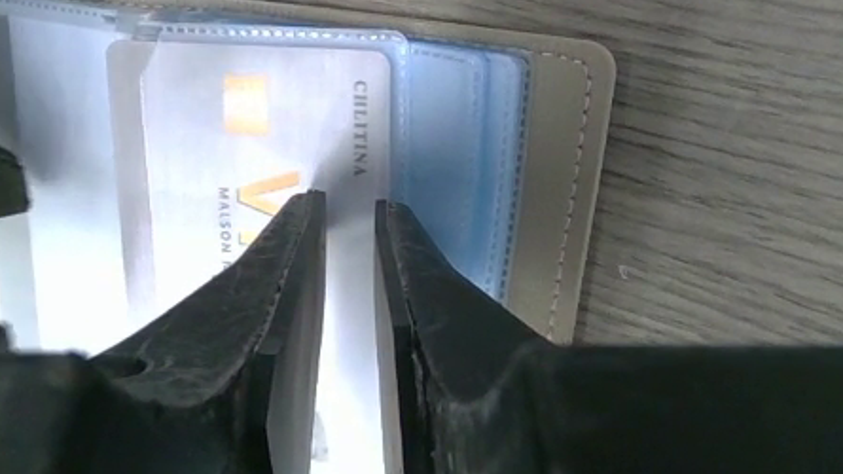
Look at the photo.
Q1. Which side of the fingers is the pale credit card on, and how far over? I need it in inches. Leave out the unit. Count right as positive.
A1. -0.5

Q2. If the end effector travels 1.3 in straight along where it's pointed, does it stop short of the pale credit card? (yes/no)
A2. no

